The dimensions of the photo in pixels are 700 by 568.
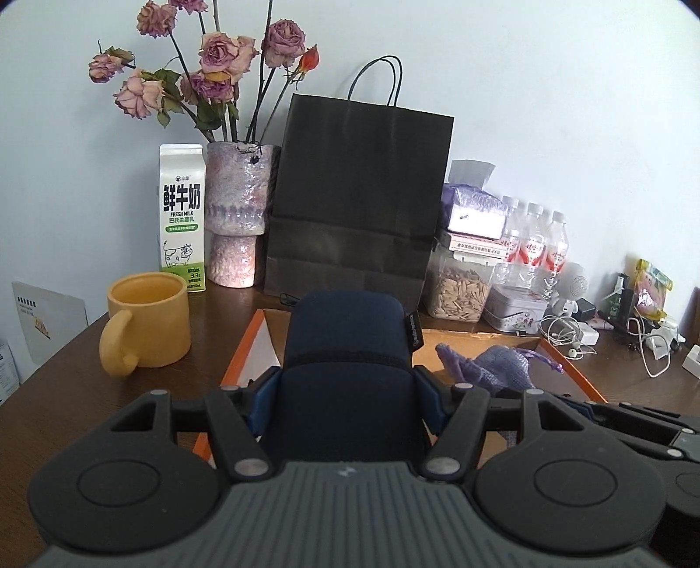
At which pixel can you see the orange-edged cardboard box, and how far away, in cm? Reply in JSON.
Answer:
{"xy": [569, 371], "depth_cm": 28.0}

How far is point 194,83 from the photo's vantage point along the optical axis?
0.329 meters

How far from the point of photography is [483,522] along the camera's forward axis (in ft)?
0.137

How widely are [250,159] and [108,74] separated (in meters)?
0.314

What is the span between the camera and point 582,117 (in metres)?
0.491

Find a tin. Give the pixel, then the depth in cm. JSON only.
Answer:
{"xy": [516, 310], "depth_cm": 50.6}

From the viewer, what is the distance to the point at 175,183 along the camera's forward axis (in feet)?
1.335

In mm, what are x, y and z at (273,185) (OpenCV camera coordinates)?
(-118, -170, 491)

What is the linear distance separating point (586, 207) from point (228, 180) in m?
0.718

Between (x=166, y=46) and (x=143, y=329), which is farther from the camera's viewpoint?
(x=166, y=46)

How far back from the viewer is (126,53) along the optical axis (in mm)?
330

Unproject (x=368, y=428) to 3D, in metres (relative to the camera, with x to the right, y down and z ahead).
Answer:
(0.008, 0.049, 0.111)

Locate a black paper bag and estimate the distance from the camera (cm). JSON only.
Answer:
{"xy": [358, 201], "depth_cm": 47.9}

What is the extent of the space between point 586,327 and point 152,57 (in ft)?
3.424

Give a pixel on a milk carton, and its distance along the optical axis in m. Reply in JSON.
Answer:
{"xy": [181, 218], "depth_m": 0.431}

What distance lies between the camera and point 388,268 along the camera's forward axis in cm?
50.8

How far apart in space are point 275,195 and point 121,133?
431 mm

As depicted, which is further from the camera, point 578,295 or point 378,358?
point 578,295

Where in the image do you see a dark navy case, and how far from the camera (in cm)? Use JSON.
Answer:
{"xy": [345, 349], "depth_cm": 14.0}

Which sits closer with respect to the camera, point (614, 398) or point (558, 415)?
point (558, 415)

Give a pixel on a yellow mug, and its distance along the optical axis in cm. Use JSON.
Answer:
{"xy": [146, 323], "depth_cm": 27.7}

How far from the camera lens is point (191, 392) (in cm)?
28.3

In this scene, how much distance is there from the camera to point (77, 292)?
2.161 feet
